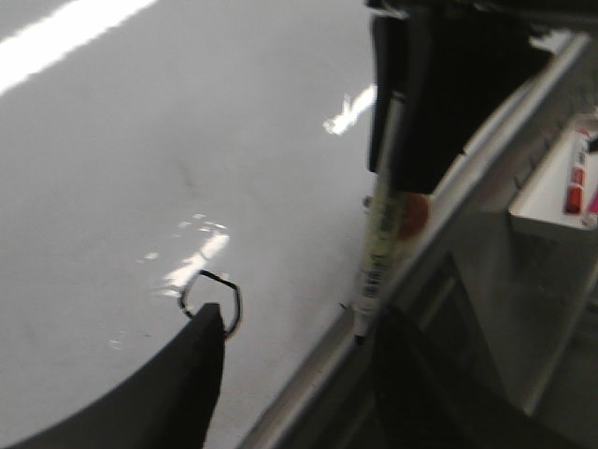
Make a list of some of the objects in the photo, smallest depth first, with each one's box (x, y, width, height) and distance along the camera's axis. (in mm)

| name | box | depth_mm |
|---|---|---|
| red round object | [398, 193, 31, 47] | 214 |
| red marker | [564, 129, 26, 85] | 505 |
| white tray | [509, 115, 89, 127] | 513 |

